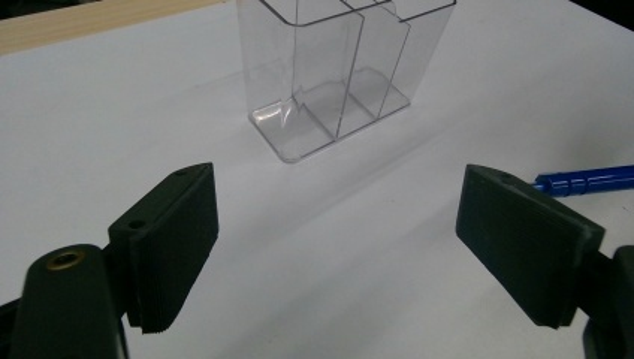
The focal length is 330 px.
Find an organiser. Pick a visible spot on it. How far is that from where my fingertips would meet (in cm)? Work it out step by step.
Where the fingertips would meet: pixel (344, 201), depth ≈ 11.4 cm
Organiser: pixel (337, 68), depth ≈ 17.9 cm
Forward = object depth - fingertip depth = 17.9 - 11.4 = 6.5 cm
Right of the fingertips ≈ 0.1 cm
Down from the fingertips ≈ -6.9 cm
Total distance = √(forward² + right² + down²) = √(6.5² + 0.1² + (-6.9)²) = 9.5 cm
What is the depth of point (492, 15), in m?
0.377
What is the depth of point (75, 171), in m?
0.207
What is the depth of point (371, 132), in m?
0.251
